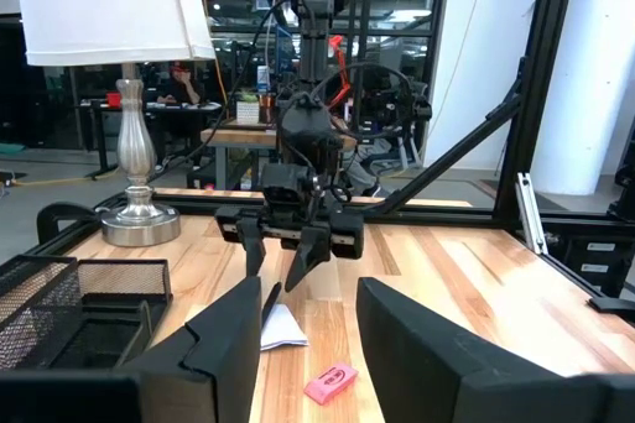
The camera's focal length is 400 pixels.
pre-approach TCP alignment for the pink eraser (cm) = 3.1 right; 18.6 down
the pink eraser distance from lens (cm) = 33.5
